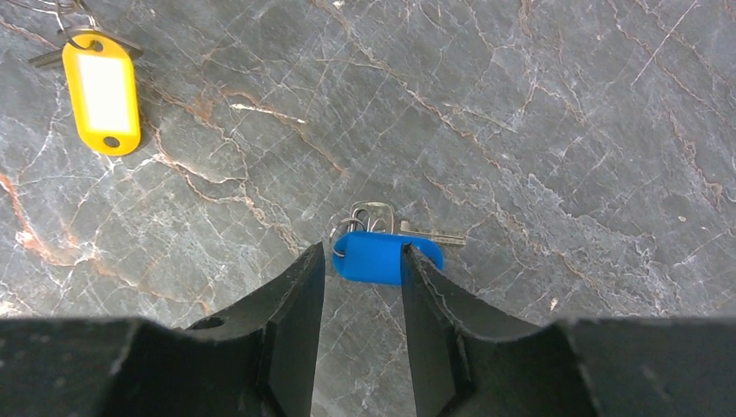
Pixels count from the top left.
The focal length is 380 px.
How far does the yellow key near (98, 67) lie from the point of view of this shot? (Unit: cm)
14.0 centimetres
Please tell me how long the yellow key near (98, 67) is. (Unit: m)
0.047 metres
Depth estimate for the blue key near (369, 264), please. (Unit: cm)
16.0 centimetres
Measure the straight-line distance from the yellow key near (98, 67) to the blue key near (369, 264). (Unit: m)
0.129 metres
